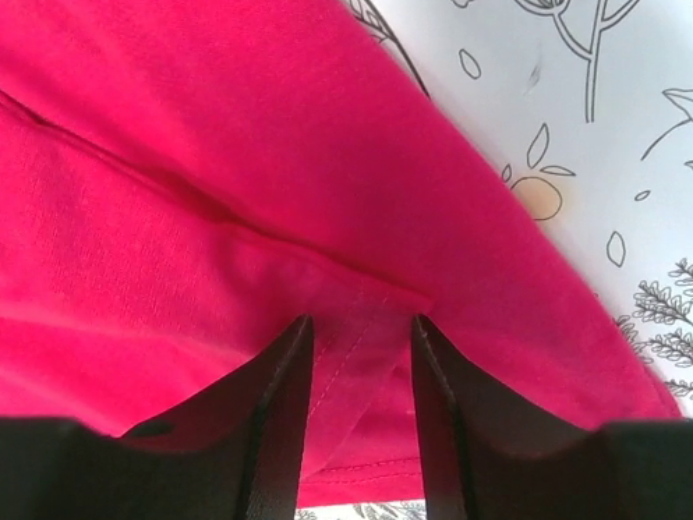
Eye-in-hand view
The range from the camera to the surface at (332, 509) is 0.215 metres.
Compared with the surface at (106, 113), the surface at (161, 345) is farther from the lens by 0.035 metres.
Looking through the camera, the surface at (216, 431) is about 0.073 metres away.
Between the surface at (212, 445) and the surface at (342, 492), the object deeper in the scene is the surface at (342, 492).
